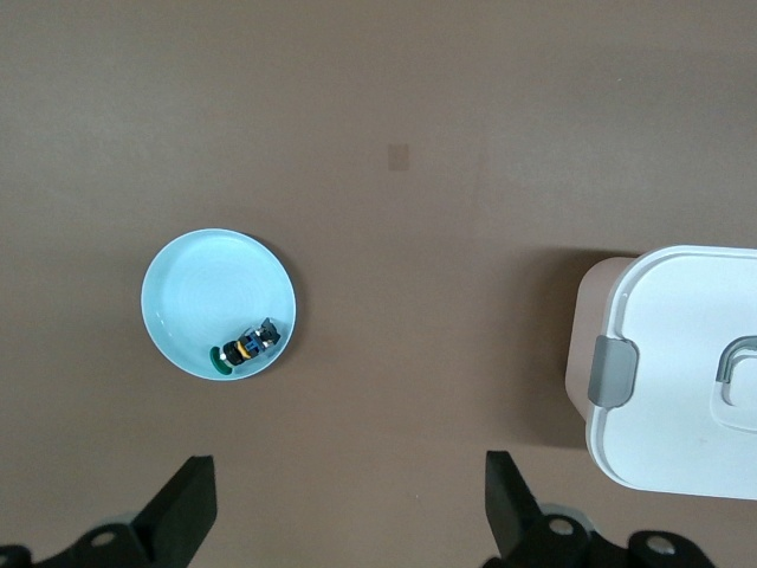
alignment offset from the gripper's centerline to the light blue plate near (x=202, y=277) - 8.1 in to the left / 1.7 in up
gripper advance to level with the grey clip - 9.7 in
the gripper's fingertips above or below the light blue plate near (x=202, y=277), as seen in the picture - below
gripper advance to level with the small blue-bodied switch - 14.3 in
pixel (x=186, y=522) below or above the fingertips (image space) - below
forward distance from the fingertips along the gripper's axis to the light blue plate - 15.4 in
